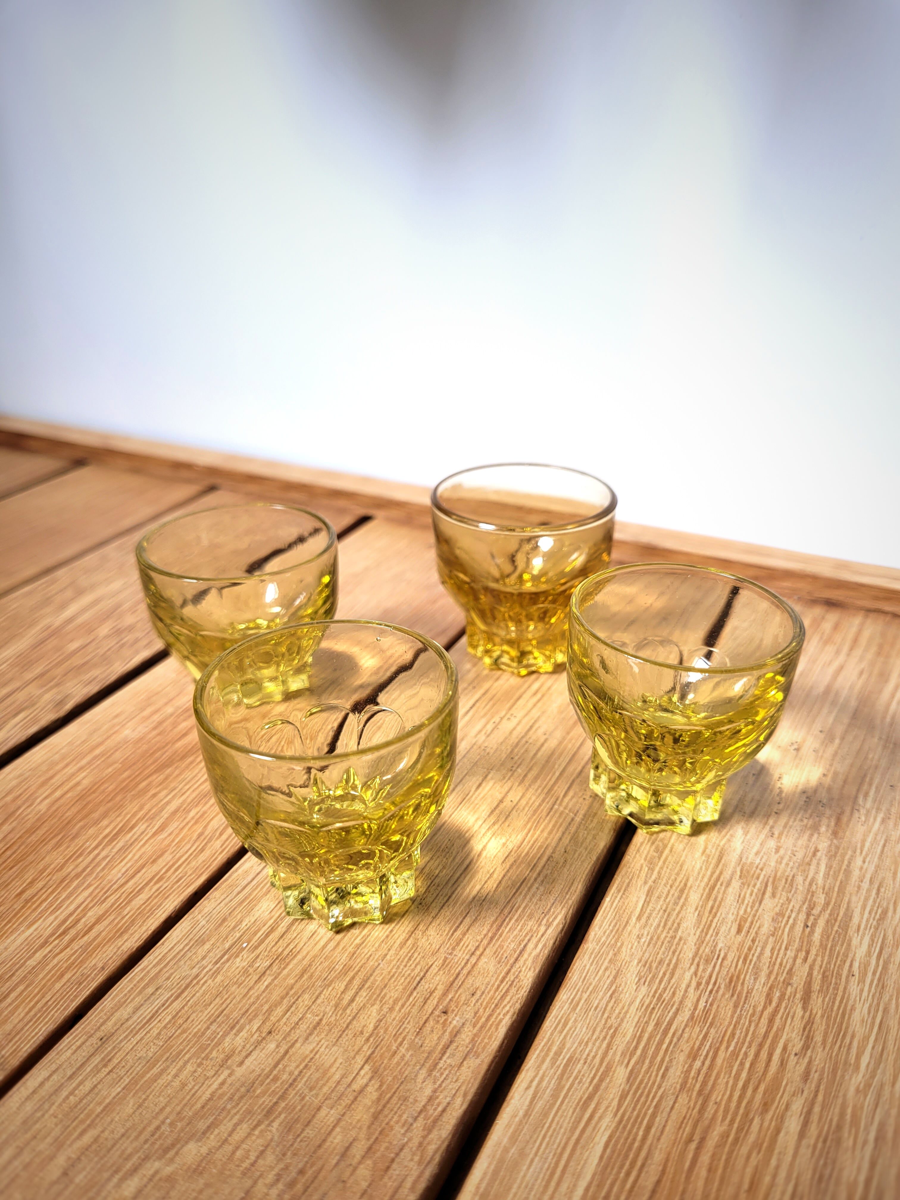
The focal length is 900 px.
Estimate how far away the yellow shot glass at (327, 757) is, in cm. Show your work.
Edges: (333, 621), (335, 931)
True size ≈ 7.0 cm
Size in pixels = √((335 - 333)² + (931 - 621)²) = 310 px
Distance = focal length × true size / size in pixels = 900 × 7.0 / 310 = 20.3 cm
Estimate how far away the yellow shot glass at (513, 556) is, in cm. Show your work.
Edges: (524, 463), (524, 675)
True size ≈ 6.8 cm
Size in pixels = 675 - 463 = 212 px
Distance = focal length × true size / size in pixels = 900 × 6.8 / 212 = 28.9 cm
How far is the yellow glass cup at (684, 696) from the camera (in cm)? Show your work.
Edges: (681, 564), (681, 832)
True size ≈ 6.7 cm
Size in pixels = 832 - 564 = 268 px
Distance = focal length × true size / size in pixels = 900 × 6.7 / 268 = 22.5 cm
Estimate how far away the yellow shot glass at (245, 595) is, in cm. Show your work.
Edges: (150, 615), (335, 532)
True size ≈ 6.0 cm
Size in pixels = √((335 - 150)² + (615 - 532)²) = 203 px
Distance = focal length × true size / size in pixels = 900 × 6.0 / 203 = 26.6 cm
